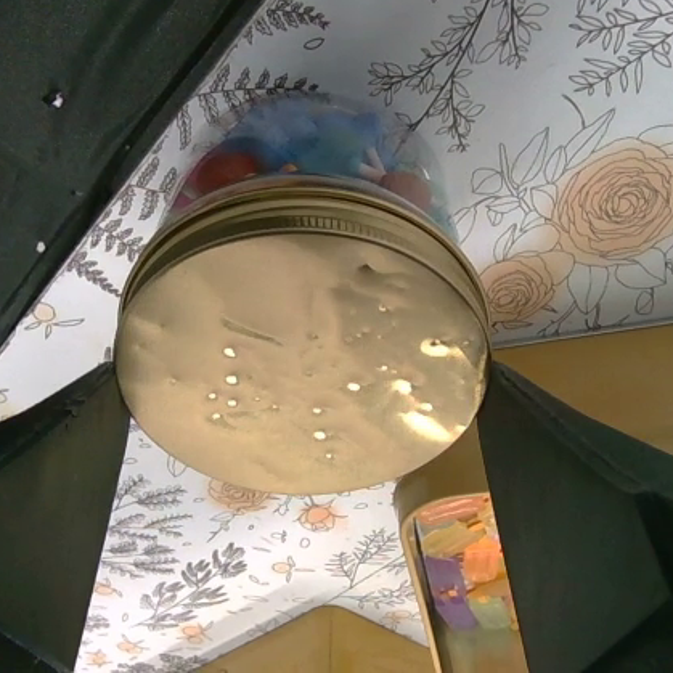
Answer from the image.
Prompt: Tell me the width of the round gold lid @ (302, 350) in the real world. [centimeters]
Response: Looks like 7.5 centimeters.

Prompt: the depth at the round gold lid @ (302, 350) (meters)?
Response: Its depth is about 0.128 meters.

